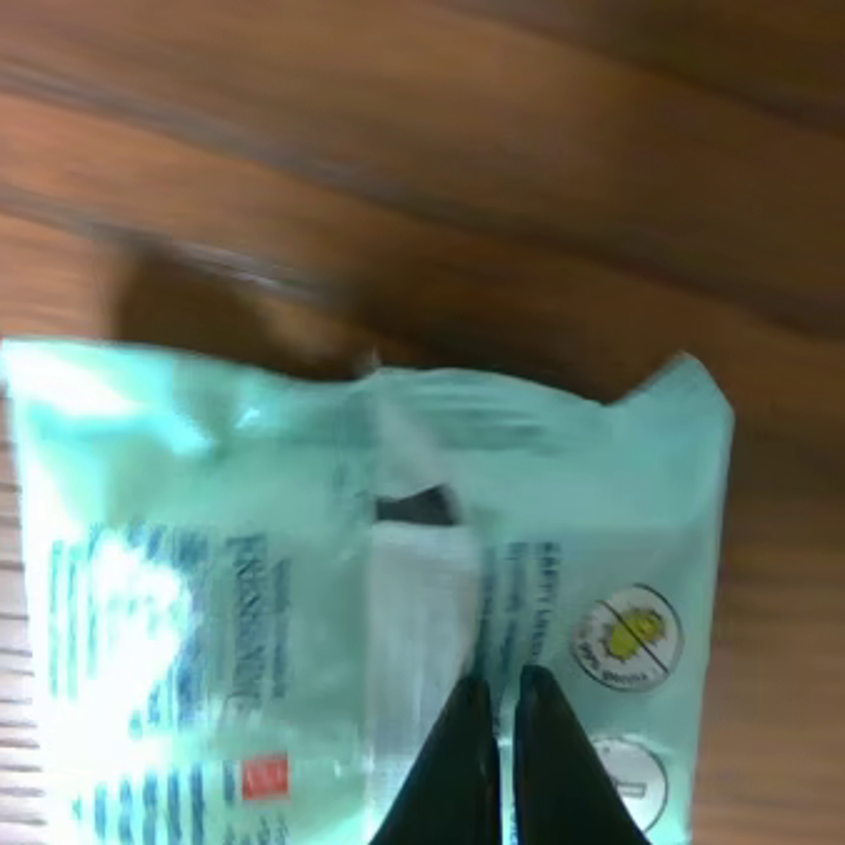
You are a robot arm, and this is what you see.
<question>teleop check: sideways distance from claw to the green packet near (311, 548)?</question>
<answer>The horizontal offset in the image from the tool tip to the green packet is 21 millimeters to the left.</answer>
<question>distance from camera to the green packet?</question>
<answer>The green packet lies at roughly 99 millimeters from the camera.</answer>
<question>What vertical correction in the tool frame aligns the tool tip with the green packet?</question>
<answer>In the gripper's frame, the green packet sits relative to its pointing line, up or down, at 19 millimeters up.</answer>
